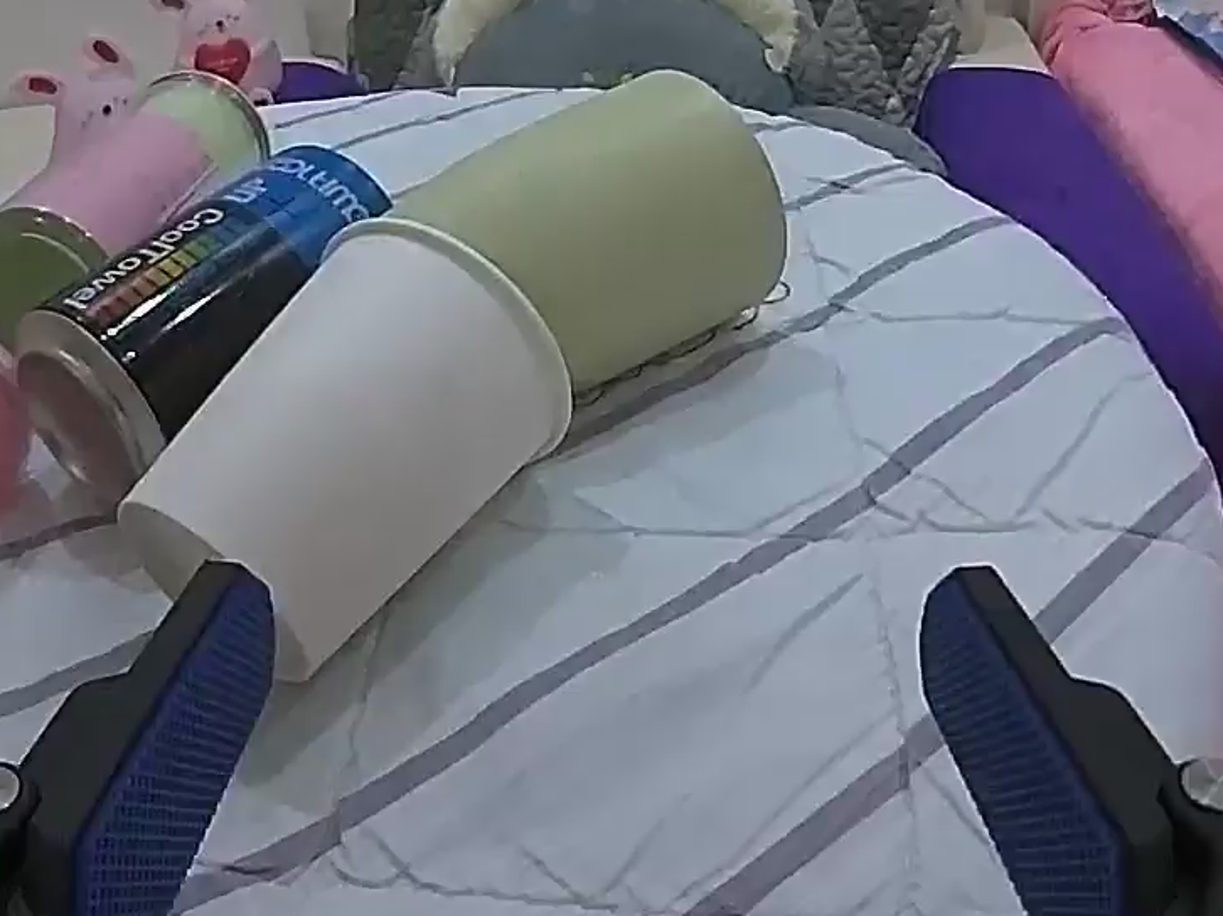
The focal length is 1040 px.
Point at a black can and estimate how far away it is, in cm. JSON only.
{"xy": [120, 354], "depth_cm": 23.3}
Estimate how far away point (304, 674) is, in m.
0.200
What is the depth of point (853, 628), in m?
0.209
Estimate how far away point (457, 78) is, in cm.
102.6
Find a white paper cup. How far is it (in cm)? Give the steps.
Position in the image: (391, 401)
Opposite edges: (245, 357), (456, 531)
Size in pixels = sqrt((456 - 245)^2 + (531 - 357)^2) = 273 px
True size ≈ 5.9 cm
Distance from the camera = focal length * true size / size in pixels = 1040 * 5.9 / 273 = 22.5 cm
